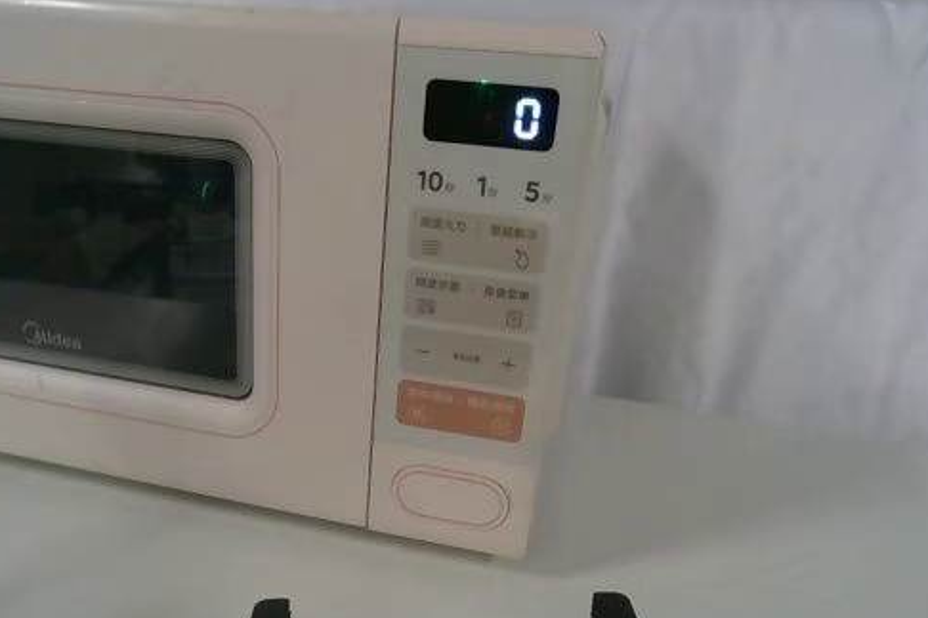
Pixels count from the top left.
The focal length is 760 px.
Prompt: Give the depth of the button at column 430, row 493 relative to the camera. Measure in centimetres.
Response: 36.7 centimetres

